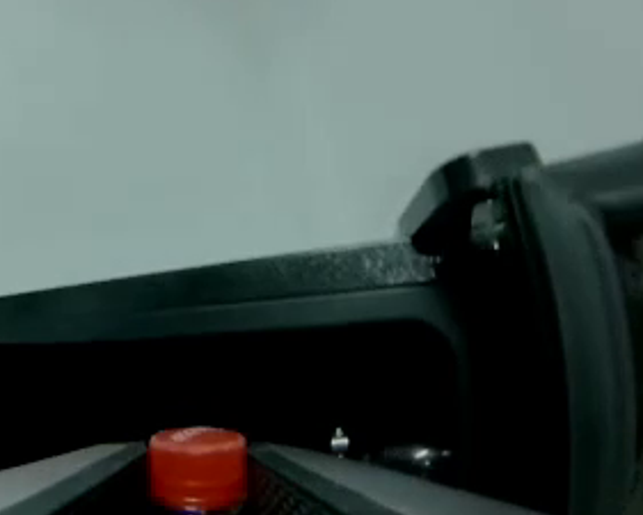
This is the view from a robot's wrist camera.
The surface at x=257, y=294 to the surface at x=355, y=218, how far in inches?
Best guess: 23.0 inches.

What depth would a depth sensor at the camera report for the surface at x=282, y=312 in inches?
5.5 inches.

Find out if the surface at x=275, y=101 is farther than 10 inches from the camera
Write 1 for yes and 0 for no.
1

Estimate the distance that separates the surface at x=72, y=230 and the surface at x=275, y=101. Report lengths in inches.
It's about 23.4 inches.

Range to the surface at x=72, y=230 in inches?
18.9 inches.

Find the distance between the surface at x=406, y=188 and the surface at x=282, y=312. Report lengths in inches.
roughly 22.1 inches

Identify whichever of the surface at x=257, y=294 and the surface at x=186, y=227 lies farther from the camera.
My answer is the surface at x=186, y=227.

